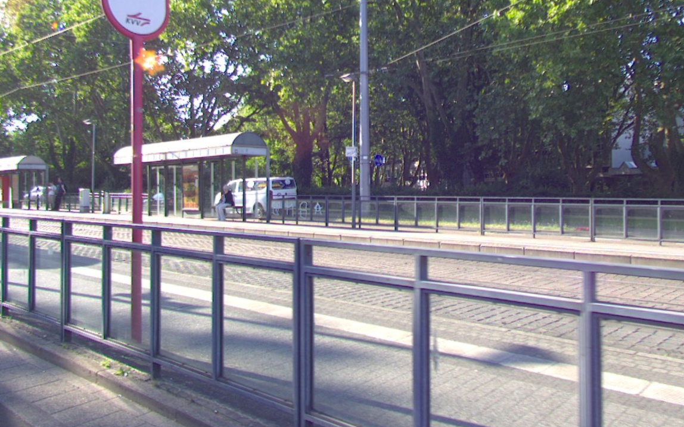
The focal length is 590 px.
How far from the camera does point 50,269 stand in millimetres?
9050

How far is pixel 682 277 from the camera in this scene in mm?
9596

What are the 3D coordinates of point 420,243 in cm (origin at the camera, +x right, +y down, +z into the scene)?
(175, 63, 1320)

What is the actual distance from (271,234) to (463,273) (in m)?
7.44

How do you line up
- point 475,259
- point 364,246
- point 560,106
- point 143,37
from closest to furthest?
point 143,37
point 475,259
point 364,246
point 560,106

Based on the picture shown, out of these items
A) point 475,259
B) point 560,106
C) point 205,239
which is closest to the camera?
point 475,259

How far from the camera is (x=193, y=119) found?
39.9m

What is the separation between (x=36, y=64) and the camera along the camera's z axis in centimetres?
4558

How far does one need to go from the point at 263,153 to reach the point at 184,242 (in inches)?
193

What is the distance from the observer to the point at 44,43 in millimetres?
42969

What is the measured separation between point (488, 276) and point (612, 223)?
58.4ft

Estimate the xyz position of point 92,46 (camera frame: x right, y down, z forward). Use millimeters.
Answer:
(-16631, -10833, 39691)

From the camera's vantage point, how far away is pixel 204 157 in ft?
68.5

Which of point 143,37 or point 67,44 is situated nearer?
point 143,37

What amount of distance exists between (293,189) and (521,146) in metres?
38.9

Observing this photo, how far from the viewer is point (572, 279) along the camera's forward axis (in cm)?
968

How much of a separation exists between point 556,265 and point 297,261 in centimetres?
512

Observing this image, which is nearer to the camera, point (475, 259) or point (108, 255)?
point (475, 259)

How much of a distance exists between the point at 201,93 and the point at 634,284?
35.3 m

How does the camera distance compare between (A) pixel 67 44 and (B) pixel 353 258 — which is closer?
(B) pixel 353 258

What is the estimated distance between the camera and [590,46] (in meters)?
22.2

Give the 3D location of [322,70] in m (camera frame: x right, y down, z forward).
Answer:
(-1.02, -7.45, 31.50)

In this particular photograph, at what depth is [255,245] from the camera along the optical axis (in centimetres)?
1629
